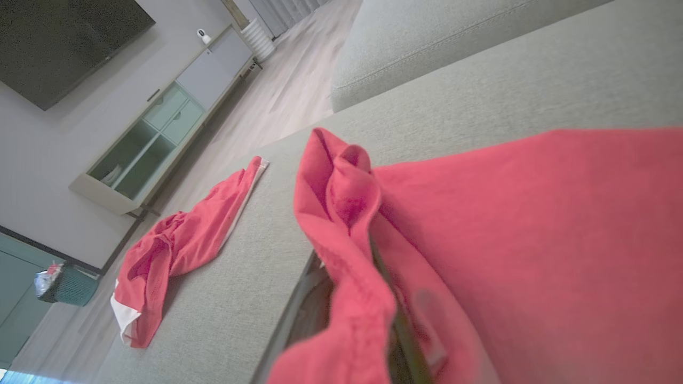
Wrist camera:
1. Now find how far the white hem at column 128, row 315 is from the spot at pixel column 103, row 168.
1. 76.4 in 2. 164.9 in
1
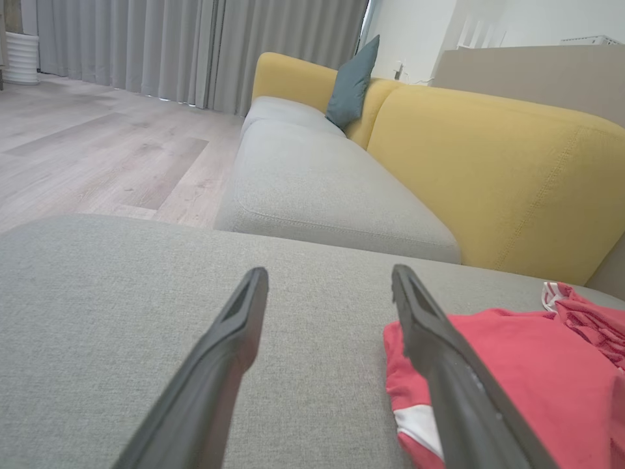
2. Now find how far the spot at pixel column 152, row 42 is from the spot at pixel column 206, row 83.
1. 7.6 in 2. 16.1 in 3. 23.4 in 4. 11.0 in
3
